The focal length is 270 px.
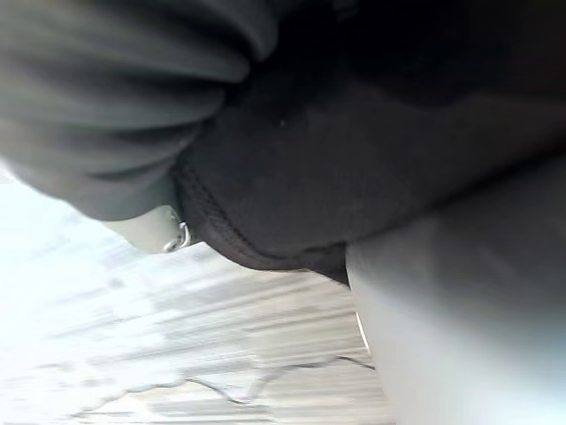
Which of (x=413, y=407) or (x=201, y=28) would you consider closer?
(x=201, y=28)

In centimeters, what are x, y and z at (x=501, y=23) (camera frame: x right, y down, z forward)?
(5.5, -4.9, 6.4)

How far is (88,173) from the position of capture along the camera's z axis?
0.08 meters

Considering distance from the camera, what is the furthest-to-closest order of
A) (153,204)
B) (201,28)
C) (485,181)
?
1. (153,204)
2. (485,181)
3. (201,28)

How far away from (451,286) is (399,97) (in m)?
0.06

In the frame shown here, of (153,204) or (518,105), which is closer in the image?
(518,105)

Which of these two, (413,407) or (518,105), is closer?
(518,105)

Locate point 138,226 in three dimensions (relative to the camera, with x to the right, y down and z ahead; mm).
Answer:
(-55, 1, 106)

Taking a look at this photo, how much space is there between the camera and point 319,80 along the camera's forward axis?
0.259 feet

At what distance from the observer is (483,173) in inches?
3.10

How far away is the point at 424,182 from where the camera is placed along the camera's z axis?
8.4 centimetres

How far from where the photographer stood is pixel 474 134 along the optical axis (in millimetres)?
75

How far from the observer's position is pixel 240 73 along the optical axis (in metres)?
0.07

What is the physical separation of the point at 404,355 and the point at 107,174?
0.11 m

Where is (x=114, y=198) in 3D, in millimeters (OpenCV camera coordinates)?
(-55, -8, 91)

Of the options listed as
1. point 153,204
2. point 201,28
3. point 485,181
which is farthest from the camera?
point 153,204

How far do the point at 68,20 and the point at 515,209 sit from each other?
0.387ft

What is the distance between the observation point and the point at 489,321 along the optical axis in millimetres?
75

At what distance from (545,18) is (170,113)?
9.3 centimetres

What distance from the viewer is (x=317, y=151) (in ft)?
0.28

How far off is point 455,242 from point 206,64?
0.10 metres

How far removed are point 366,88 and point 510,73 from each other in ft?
0.12

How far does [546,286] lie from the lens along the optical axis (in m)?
0.07
